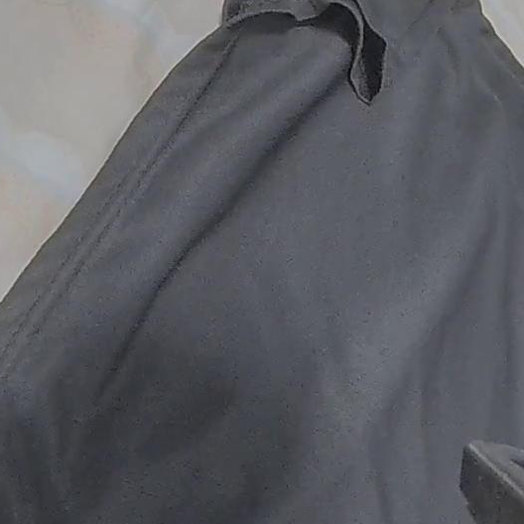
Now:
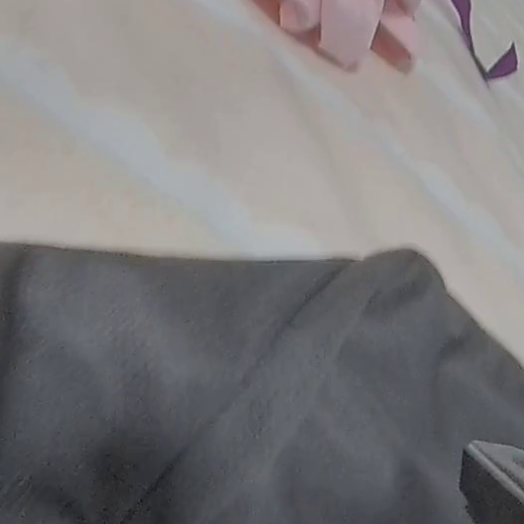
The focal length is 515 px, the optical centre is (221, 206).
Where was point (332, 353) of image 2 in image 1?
[461, 38]
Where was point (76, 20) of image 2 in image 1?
out of view
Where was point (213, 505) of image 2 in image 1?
[433, 72]
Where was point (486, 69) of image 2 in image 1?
out of view
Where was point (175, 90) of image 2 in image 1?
out of view
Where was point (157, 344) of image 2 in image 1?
[416, 17]
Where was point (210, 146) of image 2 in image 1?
out of view
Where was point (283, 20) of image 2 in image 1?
out of view
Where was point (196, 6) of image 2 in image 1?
out of view
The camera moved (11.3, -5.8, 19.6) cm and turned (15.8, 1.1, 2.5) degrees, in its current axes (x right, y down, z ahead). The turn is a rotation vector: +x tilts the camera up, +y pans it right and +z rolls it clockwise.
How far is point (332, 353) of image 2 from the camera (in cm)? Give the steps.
Match in image 1: (461, 38)
Lens distortion: too large to triangulate
Estimated depth ~ 11.1 cm
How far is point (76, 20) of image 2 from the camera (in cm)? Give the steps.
Match in image 1: out of view, so can't triangulate
Estimated depth ~ 13.9 cm
